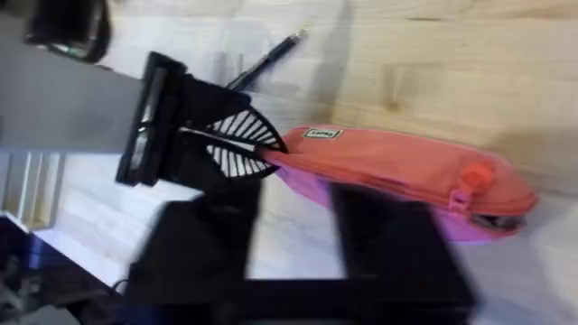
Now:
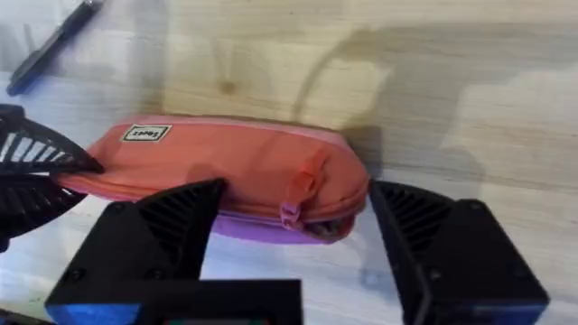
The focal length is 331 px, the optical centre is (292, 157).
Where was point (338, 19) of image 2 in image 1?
[505, 51]
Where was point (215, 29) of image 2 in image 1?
[388, 58]
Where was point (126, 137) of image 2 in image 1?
[307, 135]
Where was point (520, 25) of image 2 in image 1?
out of view
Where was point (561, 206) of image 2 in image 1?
out of view
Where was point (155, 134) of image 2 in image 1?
[330, 134]
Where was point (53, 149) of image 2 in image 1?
[265, 129]
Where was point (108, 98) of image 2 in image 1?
[288, 110]
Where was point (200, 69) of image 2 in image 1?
[369, 89]
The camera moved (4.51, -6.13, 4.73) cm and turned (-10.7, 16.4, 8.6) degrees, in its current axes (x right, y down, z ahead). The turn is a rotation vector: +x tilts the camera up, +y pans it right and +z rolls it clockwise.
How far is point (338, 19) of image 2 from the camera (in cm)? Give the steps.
Same point in image 1: (505, 51)
Lens distortion: small
With the camera's turn undone = (505, 51) rotated by (10.7, -16.4, -8.6) degrees = (380, -27)
Disparity in y = -27 - 19 = -46 px
Pixels from centre = -27 - 157 = -184 px
Depth = (focal length * move down - pixels from centre * move ahead) / disparity = (331 * (-6.13) - (-184) * 4.73) / (-46) = (-2029.03 - (-870.32)) / (-46) = -1158.71 / (-46) = 25.2 cm
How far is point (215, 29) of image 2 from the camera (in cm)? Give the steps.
Same point in image 1: (388, 58)
Lens distortion: small
With the camera's turn undone = (388, 58) rotated by (10.7, -16.4, -8.6) degrees = (273, -16)
Disparity in x = 273 - 215 = 58 px
Pixels from centre = 273 - 292 = -19 px
Depth = (focal length * move right - pixels from centre * move ahead) / disparity = (331 * 4.51 - (-19) * 4.73) / 58 = (1492.81 - (-89.87)) / 58 = 1582.68 / 58 = 27.3 cm
